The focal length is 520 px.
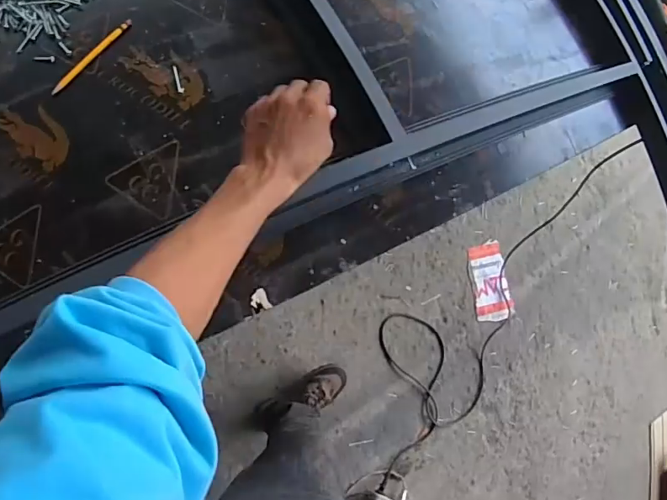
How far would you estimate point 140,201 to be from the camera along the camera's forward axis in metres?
0.523

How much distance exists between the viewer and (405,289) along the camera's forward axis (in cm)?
143.3

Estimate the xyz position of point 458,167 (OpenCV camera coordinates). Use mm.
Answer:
(166, -108, 657)

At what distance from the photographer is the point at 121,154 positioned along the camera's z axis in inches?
20.62

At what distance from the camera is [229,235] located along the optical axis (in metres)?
0.350

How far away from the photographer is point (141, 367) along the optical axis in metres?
0.224

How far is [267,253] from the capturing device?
558mm

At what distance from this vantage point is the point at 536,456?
1509mm

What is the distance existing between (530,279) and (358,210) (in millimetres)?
1184

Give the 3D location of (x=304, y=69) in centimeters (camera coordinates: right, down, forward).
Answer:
(-2.5, -22.1, 60.9)

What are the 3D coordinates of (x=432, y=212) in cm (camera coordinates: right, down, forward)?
(12.4, -4.7, 63.7)

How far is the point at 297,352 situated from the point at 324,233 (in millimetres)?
793

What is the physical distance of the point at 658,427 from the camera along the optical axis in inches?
68.09

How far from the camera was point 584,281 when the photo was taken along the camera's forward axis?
1.686m

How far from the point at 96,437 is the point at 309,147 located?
314 millimetres
